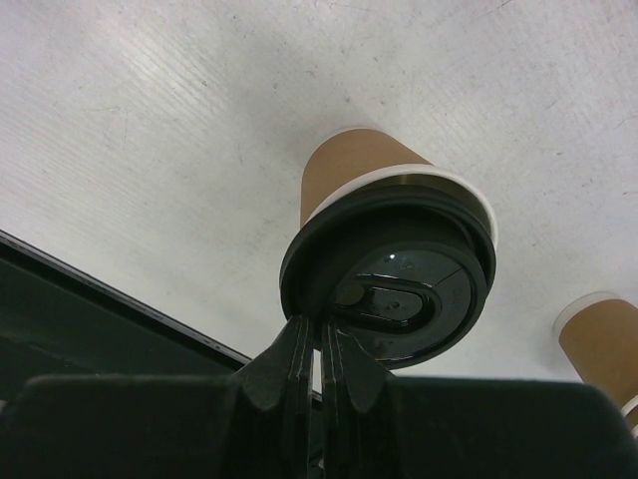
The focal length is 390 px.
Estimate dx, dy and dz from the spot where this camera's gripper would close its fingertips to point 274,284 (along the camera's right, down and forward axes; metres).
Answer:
(-0.028, 0.015, 0.139)

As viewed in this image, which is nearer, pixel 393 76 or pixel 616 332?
pixel 393 76

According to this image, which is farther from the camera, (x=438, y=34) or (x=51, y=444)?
(x=438, y=34)

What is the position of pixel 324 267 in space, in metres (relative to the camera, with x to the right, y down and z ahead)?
(0.003, 0.010, 0.138)

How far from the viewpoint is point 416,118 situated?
0.226m

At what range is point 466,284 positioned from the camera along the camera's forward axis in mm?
151

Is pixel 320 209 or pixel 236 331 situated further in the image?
pixel 236 331

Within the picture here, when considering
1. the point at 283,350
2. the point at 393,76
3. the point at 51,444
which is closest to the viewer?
the point at 51,444

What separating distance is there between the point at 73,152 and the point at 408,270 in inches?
7.43

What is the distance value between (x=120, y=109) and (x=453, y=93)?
7.11 inches

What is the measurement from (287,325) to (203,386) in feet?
0.253

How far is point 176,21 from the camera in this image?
0.598 ft

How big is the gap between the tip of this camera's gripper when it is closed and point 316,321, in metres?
0.015

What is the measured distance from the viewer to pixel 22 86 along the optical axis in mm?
189

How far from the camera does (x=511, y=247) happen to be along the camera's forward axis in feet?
0.974

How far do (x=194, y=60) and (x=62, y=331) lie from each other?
219mm

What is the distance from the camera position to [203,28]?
185 mm

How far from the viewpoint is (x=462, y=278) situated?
0.487 feet

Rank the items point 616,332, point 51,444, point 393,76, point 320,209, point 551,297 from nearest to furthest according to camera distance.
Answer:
point 51,444, point 320,209, point 393,76, point 616,332, point 551,297

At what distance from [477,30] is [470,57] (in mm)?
13

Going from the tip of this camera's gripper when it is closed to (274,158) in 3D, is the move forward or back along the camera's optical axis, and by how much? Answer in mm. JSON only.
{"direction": "forward", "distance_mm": 80}

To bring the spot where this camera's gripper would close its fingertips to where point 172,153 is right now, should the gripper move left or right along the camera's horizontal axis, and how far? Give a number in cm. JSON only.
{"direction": "left", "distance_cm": 7.8}

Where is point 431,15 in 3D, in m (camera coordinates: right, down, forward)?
(0.057, -0.112, 0.195)

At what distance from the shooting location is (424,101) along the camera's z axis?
221 mm

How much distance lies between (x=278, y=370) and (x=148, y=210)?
7.60 inches

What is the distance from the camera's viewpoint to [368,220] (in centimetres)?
13.9

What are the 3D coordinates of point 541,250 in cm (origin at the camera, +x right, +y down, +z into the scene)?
(17.5, 1.0, 30.3)
